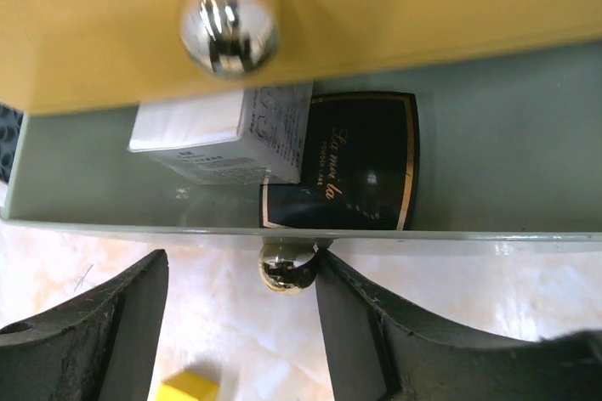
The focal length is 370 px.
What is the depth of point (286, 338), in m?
0.201
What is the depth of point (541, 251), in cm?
16.8
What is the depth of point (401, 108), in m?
0.160
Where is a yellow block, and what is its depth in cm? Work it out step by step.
Position in the image: (186, 391)
Edge pixels: (159, 389), (218, 389)
Size in pixels = 218 - 159 = 59 px
Real size ≈ 3.2 cm
Depth = focal length * real size / size in pixels = 370 * 3.2 / 59 = 20.1 cm
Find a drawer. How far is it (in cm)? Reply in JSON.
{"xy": [74, 55], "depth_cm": 10.3}
